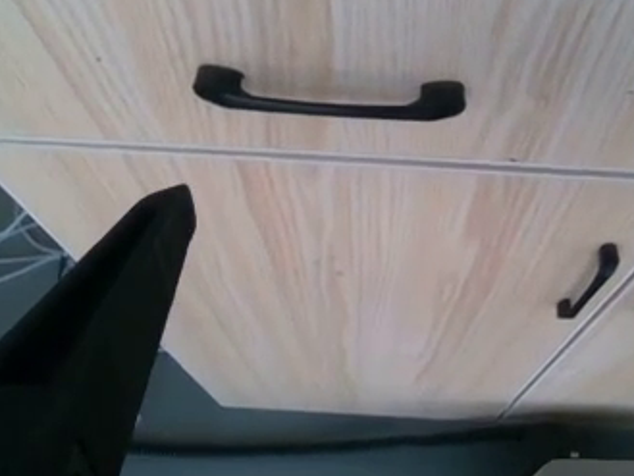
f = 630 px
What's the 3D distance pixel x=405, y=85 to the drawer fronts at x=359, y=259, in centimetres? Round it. 20 cm
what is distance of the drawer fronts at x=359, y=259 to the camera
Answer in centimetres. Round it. 47 cm
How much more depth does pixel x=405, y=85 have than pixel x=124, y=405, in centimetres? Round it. 19 cm
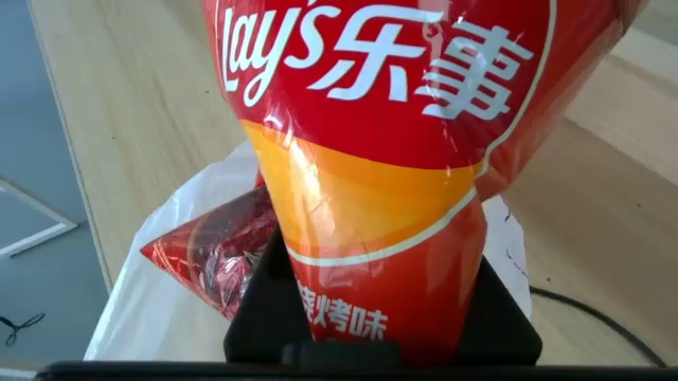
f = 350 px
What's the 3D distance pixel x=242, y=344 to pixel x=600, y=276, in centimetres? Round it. 37 cm
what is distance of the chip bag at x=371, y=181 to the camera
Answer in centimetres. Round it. 6 cm
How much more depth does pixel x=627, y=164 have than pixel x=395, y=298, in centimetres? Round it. 30 cm
